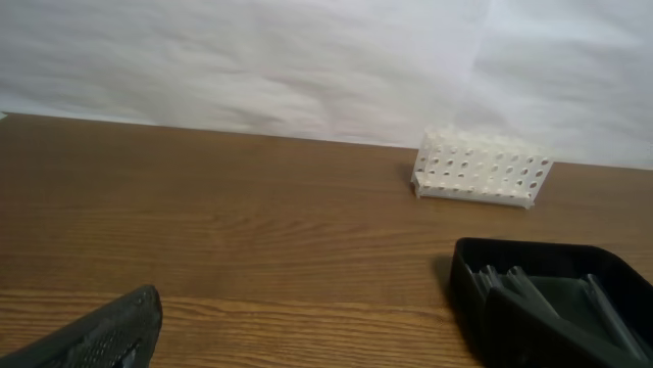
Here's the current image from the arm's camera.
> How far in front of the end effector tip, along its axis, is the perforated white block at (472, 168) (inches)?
14.3 in
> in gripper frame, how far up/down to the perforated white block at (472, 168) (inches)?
4.4 in down
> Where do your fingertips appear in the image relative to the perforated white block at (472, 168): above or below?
Below
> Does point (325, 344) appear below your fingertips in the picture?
Yes
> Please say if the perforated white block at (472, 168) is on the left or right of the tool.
Right
